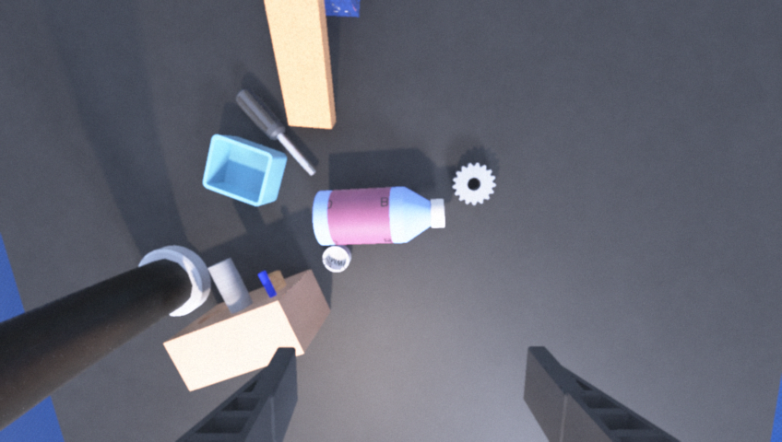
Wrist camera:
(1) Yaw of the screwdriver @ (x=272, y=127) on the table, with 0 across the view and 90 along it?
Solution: 49 deg
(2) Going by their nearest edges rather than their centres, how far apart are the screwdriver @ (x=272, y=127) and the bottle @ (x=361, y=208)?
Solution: 2.4 cm
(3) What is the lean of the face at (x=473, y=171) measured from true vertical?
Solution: 88 deg
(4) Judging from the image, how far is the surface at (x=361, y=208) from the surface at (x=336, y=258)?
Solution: 9.9 cm
